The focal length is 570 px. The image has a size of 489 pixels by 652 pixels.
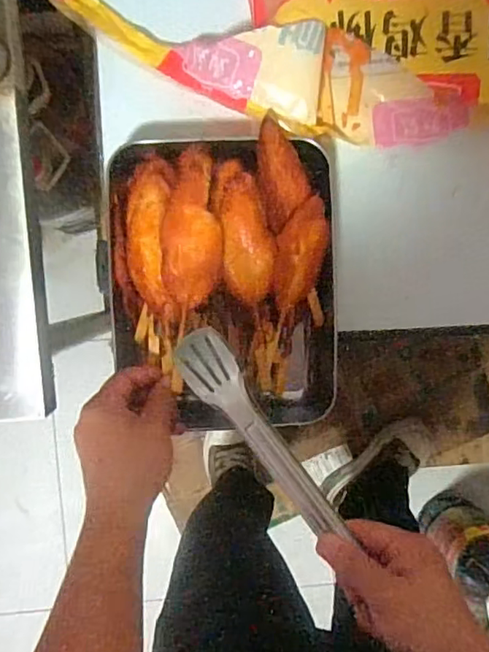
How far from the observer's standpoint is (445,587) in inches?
15.35

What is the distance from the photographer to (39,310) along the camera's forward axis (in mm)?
480

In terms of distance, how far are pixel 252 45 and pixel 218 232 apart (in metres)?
0.16

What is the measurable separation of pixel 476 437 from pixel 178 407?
99.2cm

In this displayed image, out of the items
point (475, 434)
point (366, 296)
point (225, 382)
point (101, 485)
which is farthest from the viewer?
point (475, 434)

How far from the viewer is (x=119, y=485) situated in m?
0.41

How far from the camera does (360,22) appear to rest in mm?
481

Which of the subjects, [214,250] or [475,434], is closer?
[214,250]

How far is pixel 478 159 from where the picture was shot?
0.55 metres

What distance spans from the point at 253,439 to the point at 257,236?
166 millimetres

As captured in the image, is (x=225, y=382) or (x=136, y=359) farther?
(x=136, y=359)

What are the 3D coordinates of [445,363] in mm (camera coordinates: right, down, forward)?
(443, 82, 1249)

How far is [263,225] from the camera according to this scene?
478 mm

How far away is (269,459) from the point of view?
43.7 centimetres

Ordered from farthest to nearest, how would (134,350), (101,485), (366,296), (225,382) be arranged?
1. (366,296)
2. (134,350)
3. (225,382)
4. (101,485)

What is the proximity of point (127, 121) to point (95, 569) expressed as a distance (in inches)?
15.25

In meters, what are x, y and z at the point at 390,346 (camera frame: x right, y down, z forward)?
(0.320, 0.045, 1.247)

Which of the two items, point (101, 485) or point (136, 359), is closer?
point (101, 485)

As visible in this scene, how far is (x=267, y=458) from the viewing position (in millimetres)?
437

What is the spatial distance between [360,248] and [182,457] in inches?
31.30

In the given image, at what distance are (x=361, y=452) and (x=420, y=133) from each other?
865 mm

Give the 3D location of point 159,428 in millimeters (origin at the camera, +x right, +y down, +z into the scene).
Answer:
(-64, 78, 430)

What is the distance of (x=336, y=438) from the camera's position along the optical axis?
1.26 metres
